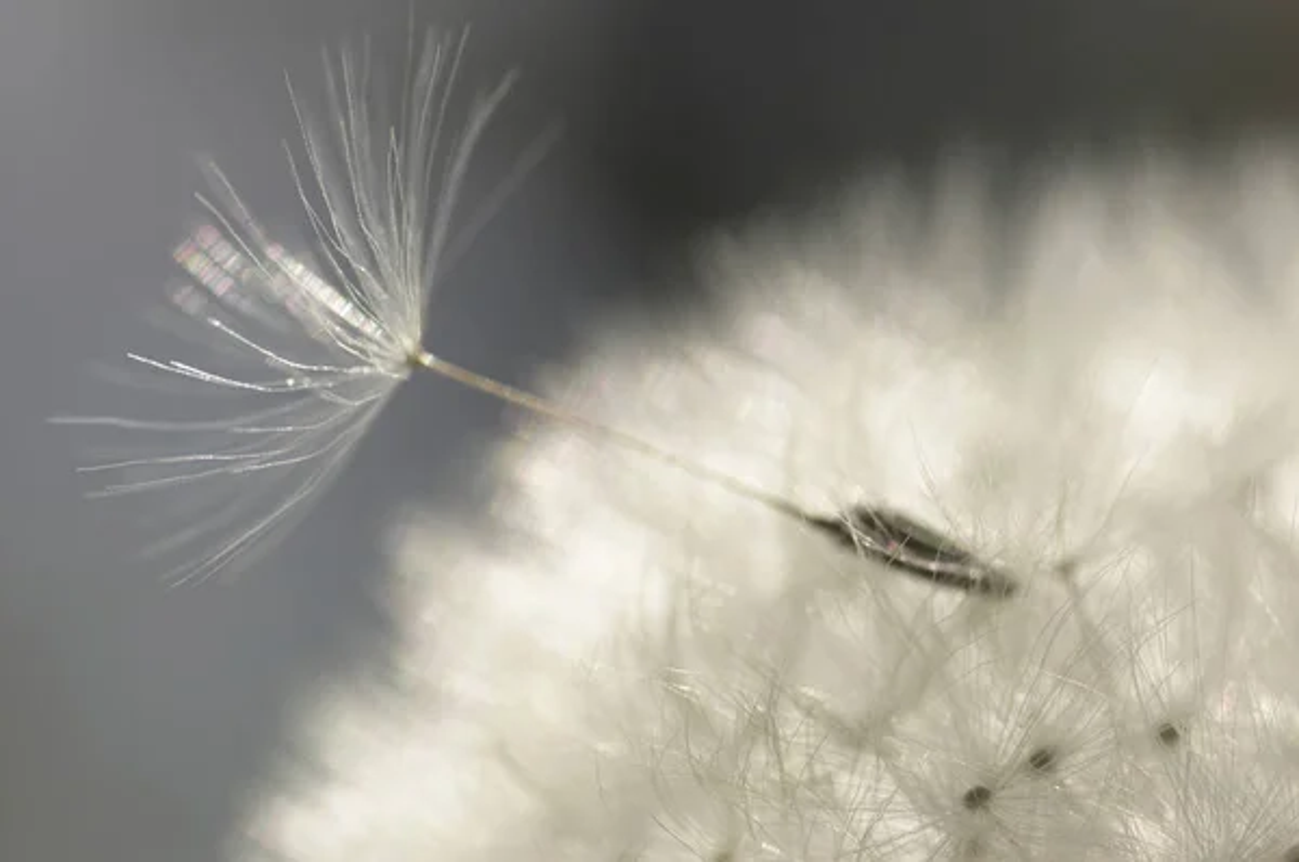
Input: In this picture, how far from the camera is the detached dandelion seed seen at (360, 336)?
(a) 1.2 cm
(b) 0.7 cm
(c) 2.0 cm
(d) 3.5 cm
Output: (d)
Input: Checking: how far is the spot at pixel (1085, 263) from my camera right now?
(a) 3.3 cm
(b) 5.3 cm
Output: (a)
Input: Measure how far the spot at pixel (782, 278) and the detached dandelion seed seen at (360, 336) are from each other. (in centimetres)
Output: 0.8 cm
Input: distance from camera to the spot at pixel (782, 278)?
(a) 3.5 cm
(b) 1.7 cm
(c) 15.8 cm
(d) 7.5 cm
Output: (a)
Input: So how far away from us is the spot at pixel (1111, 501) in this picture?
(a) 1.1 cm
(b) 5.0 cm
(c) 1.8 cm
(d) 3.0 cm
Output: (d)
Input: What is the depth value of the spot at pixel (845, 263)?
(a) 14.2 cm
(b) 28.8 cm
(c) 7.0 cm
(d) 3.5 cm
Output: (d)
